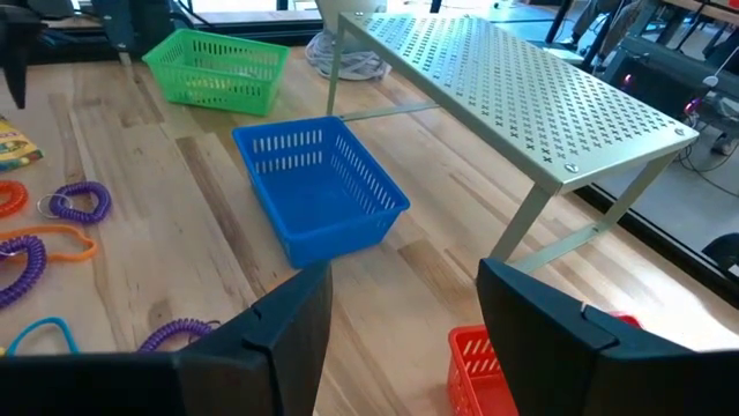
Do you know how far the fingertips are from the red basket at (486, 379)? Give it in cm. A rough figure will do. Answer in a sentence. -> The straight-line distance between the gripper tips and the red basket at (486, 379) is 21 cm.
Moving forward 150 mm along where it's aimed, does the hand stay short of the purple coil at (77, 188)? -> yes
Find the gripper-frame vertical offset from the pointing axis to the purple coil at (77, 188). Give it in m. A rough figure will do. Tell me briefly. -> Go 0.05 m down.
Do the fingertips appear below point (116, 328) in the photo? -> No.
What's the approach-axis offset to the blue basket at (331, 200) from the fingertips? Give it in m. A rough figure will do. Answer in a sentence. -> In the pointing direction, the distance still to close between the jaws and the blue basket at (331, 200) is 0.27 m.
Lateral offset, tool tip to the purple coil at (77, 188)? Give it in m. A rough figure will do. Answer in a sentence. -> Measured left/right from the fingertips, the purple coil at (77, 188) sits 0.28 m to the left.
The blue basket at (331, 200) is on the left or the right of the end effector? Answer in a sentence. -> From the hand's current position, the blue basket at (331, 200) is to the left.
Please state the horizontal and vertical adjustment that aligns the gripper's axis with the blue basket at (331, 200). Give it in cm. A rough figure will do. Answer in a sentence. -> Move the gripper 6 cm to the left and 7 cm down.
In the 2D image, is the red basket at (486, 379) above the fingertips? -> No.
